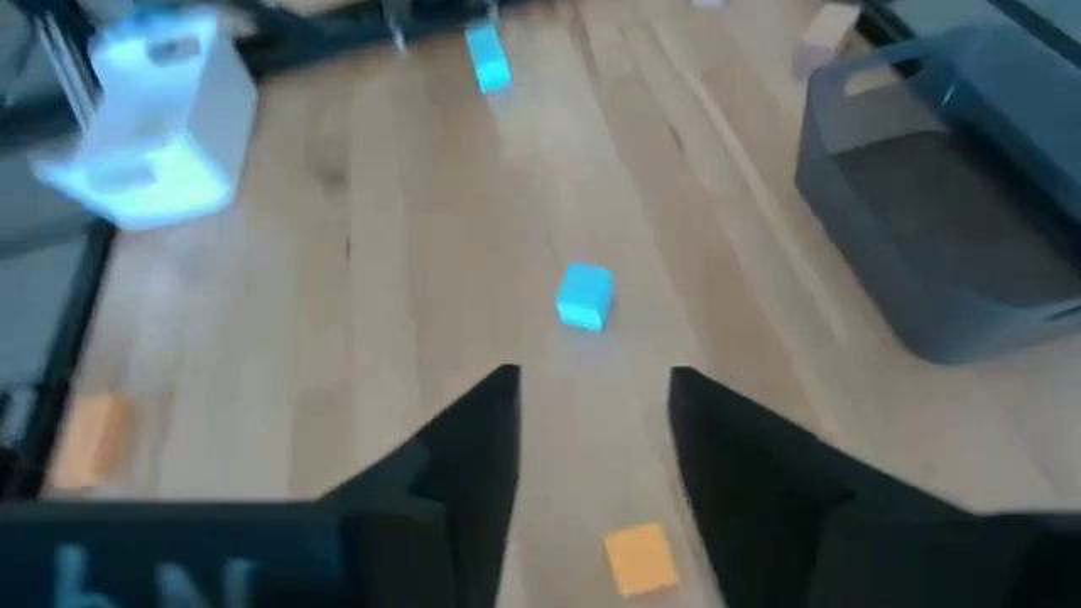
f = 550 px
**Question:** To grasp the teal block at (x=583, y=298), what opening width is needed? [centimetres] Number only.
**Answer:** 3.5

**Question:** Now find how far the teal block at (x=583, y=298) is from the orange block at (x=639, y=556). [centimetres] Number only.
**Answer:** 15.8

